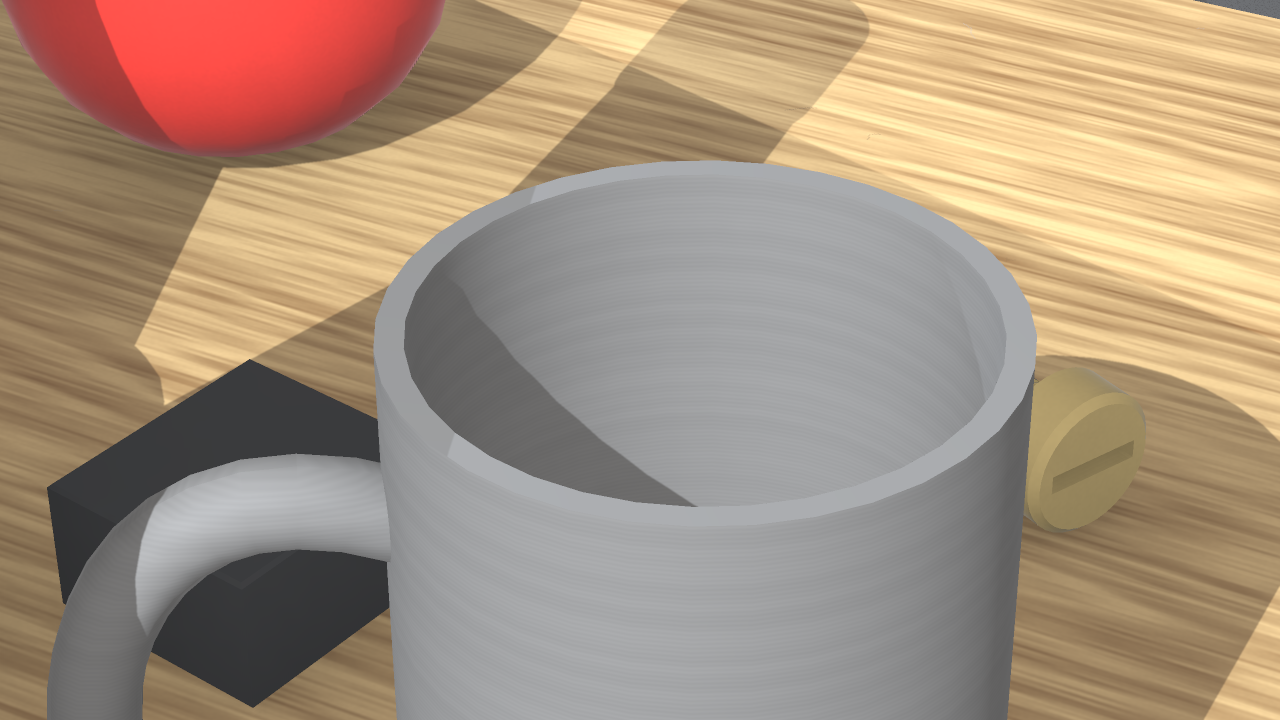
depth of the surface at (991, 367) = 31.8cm
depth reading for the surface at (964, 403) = 32.8cm
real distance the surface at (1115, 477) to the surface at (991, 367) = 13.6cm
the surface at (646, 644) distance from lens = 29.1cm
